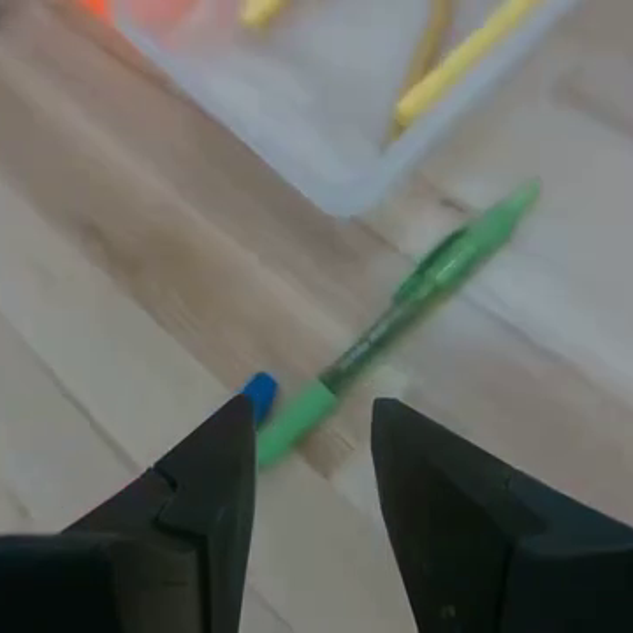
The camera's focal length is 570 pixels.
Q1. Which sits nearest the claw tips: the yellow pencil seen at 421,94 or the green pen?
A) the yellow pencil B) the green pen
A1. B)

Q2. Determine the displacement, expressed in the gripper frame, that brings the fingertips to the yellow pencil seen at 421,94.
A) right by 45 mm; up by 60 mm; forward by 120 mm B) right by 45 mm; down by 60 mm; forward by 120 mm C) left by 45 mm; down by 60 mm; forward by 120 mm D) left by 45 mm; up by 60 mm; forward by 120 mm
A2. A)

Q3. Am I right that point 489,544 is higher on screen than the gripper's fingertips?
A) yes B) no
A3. B)

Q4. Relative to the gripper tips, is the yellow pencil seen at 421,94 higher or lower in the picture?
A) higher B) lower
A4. A)

